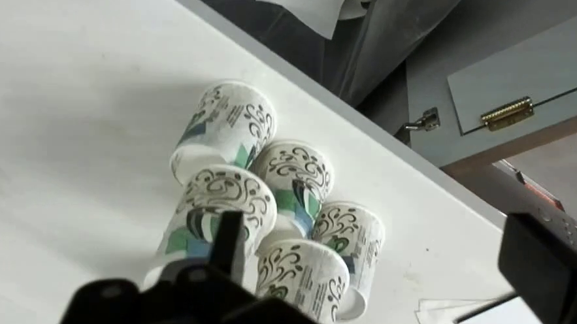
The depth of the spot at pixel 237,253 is 13.7 cm.
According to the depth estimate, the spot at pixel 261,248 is 45.7 cm from the camera.
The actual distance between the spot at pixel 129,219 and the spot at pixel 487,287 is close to 45.1 cm.
